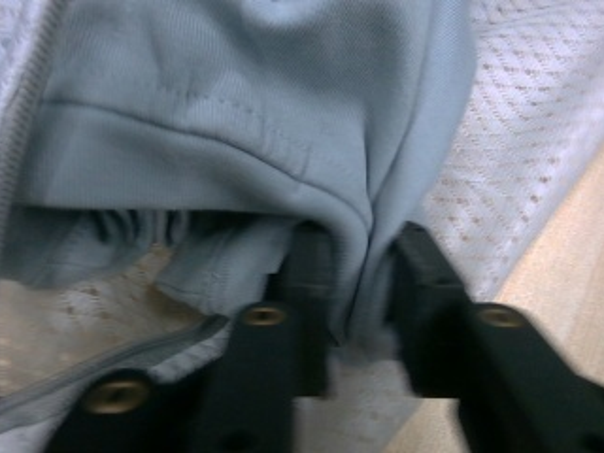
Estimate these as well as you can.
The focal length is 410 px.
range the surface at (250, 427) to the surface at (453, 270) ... 5 cm
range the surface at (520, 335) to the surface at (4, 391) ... 13 cm
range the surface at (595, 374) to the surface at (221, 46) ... 13 cm
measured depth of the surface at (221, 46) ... 8 cm
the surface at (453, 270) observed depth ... 8 cm
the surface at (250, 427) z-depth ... 5 cm
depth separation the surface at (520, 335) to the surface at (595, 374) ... 5 cm
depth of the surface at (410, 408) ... 10 cm
